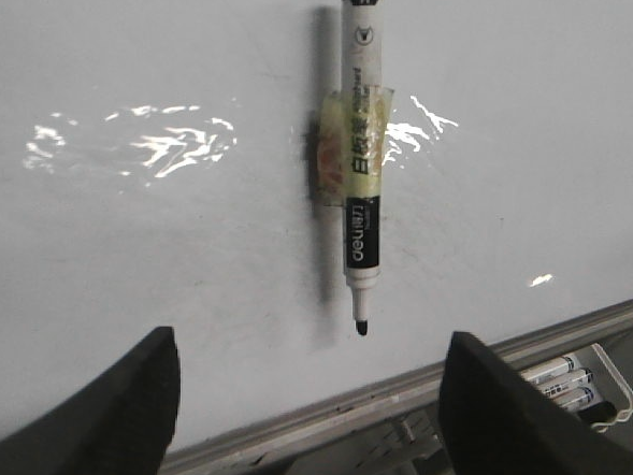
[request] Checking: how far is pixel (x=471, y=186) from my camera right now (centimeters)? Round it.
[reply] 25 centimeters.
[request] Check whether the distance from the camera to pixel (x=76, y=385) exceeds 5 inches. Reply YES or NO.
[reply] YES.
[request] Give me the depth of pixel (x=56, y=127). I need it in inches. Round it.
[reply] 6 inches.
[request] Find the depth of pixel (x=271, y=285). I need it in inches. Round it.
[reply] 8 inches.
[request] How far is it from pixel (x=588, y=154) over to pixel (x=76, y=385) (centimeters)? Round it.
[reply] 27 centimeters.
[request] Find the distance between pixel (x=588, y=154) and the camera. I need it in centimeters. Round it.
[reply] 29 centimeters.
